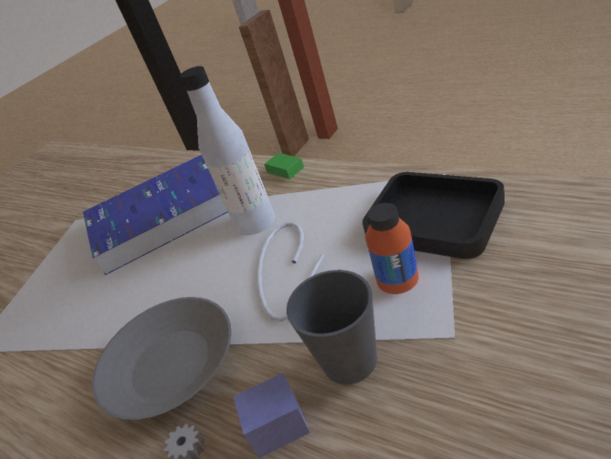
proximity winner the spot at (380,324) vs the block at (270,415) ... block at (270,415)
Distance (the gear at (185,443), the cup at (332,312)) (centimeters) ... 18.3
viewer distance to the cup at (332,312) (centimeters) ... 51.0
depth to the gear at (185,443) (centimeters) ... 47.1
